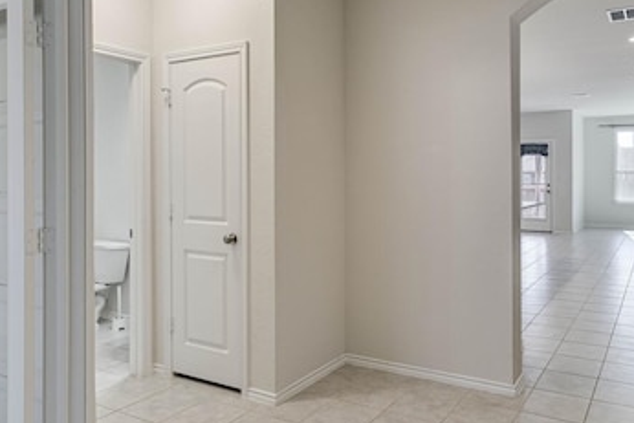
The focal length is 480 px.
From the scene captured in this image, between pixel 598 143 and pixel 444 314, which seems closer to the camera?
pixel 444 314

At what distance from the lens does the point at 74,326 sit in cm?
202

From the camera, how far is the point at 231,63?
3.21m

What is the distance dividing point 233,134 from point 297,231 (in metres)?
0.75

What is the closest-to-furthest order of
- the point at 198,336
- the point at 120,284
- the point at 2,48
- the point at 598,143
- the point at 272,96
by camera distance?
1. the point at 2,48
2. the point at 272,96
3. the point at 198,336
4. the point at 120,284
5. the point at 598,143

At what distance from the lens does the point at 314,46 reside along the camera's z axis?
3.22m

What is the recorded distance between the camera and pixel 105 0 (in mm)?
3280

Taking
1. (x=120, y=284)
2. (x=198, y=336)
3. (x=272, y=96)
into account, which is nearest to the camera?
(x=272, y=96)

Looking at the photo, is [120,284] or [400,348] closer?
[400,348]

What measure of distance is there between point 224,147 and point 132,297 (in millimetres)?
1272

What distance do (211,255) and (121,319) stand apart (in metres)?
1.80

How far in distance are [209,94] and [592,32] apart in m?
3.93

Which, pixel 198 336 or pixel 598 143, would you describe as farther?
pixel 598 143

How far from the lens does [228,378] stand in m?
3.37

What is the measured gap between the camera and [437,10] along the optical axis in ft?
9.85

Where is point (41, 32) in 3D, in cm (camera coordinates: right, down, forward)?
(-99, -68, 197)

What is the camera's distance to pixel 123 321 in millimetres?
4755

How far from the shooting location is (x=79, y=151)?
1.99 meters

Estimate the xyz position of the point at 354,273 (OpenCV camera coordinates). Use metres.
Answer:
(0.30, 0.44, 3.56)

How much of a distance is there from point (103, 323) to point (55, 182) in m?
3.50

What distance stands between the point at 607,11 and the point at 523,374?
3298mm

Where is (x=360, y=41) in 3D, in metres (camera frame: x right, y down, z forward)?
(0.33, -1.23, 3.38)

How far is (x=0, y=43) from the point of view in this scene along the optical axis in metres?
2.13
